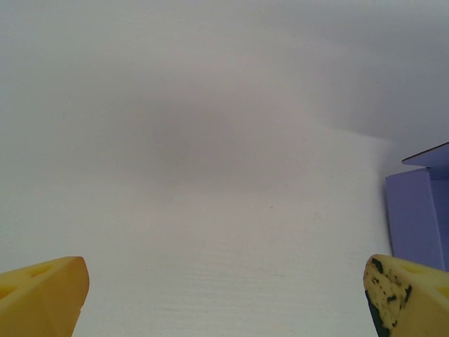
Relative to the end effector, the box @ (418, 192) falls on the right.
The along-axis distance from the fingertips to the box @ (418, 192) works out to 114 millimetres.
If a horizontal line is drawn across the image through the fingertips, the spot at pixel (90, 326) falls below it.
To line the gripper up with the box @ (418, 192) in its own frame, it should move 147 millimetres right and 37 millimetres down.
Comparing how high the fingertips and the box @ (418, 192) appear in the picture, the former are lower.
